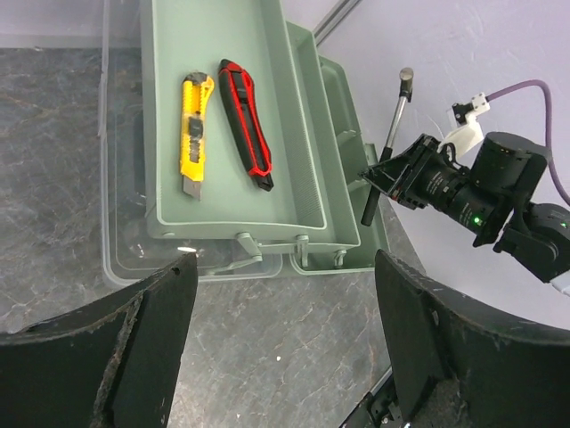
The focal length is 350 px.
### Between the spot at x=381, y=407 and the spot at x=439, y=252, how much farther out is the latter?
The gap is 24.4 cm.

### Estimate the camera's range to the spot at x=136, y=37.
Around 57.4 cm.

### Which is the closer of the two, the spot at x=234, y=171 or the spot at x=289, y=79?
The spot at x=234, y=171 is closer.

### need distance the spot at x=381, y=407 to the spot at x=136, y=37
Around 75.7 cm.

